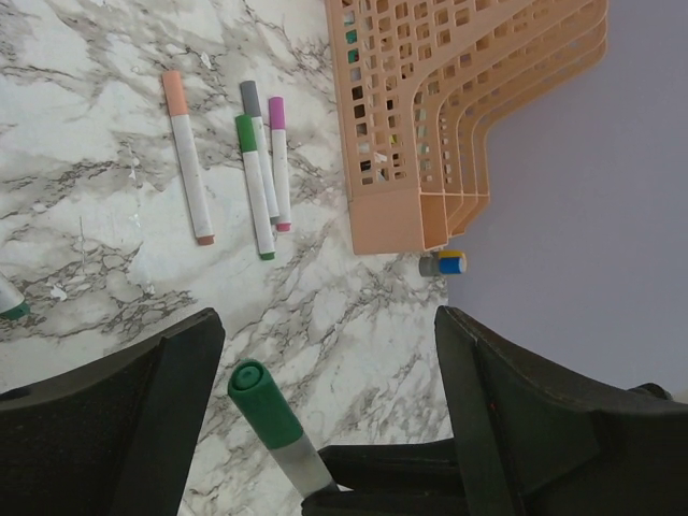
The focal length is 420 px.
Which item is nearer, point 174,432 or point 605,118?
point 174,432

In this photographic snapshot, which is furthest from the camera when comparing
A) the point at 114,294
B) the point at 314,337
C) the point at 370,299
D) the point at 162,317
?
the point at 370,299

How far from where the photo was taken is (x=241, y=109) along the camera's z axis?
35.5cm

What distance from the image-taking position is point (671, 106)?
23.41 inches

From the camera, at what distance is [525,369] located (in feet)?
0.290

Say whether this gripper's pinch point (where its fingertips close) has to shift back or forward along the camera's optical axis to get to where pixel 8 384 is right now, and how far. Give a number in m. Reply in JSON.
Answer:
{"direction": "forward", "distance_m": 0.059}

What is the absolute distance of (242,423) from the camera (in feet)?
1.112

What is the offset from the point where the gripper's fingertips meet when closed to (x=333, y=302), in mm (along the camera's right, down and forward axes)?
(-8, 24, 311)

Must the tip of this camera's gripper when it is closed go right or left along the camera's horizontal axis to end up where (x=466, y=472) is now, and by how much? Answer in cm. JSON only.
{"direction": "right", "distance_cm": 3.9}

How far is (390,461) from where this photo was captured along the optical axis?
0.503 feet

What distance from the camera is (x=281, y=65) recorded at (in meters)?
0.404

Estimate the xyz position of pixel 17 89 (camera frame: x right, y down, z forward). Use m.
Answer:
(-0.173, -0.091, 0.218)

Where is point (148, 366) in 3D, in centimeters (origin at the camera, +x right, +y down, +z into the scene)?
(-4.4, 2.3, 9.3)

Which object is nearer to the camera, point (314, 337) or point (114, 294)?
point (114, 294)

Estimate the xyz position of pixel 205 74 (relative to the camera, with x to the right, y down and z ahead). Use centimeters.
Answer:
(-11.0, -14.7, 32.5)

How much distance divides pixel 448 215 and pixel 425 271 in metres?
0.118

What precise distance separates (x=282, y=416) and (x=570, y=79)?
2.300 ft

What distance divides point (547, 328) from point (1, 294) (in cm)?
73.9

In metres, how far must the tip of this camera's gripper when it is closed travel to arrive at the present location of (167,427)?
0.064

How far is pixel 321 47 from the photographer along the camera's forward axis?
18.40 inches

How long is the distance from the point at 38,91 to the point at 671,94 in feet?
2.433

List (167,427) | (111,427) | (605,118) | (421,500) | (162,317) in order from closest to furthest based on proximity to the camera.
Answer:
(111,427), (167,427), (421,500), (162,317), (605,118)

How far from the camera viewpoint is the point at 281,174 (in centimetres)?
38.1

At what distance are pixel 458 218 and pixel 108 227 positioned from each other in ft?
1.662

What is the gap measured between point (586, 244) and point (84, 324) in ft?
2.275

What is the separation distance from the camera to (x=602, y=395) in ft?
0.233

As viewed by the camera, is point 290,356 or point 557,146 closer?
point 290,356
